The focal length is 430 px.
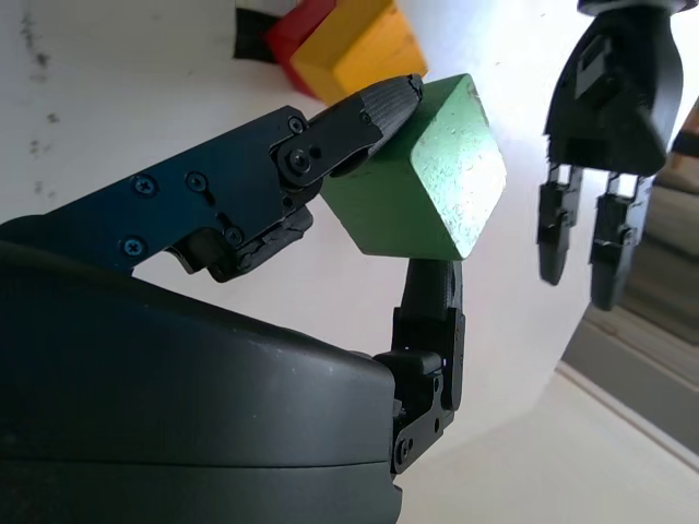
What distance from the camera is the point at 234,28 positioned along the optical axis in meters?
0.264

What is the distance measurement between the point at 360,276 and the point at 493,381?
1.243 feet

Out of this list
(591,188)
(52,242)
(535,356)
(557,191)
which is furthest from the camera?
(535,356)

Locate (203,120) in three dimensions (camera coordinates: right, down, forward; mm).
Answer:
(-102, -93, 280)

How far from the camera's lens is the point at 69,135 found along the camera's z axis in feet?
0.805

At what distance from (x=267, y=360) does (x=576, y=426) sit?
39.16 inches

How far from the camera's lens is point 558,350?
775 millimetres

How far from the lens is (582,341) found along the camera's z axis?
1898mm

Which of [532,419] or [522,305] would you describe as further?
[532,419]

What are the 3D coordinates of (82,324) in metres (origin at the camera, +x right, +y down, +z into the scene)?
(-0.032, 0.007, 0.049)

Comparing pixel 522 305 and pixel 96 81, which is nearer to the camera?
pixel 96 81

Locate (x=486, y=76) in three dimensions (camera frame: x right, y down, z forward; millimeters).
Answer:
(116, -169, 387)

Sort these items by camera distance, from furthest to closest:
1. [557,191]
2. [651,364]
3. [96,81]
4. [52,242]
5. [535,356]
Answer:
[651,364] → [535,356] → [557,191] → [96,81] → [52,242]

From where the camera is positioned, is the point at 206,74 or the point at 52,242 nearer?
the point at 52,242

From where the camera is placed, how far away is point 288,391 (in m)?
0.069

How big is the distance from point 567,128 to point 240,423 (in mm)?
320

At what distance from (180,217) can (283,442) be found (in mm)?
43

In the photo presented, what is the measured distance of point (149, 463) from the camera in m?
0.053

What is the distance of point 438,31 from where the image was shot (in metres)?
0.340

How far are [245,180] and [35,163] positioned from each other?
23.0 cm

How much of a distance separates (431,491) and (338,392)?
660 millimetres

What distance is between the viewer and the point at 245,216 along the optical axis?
8.5 cm

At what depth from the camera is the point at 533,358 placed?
2.396 feet
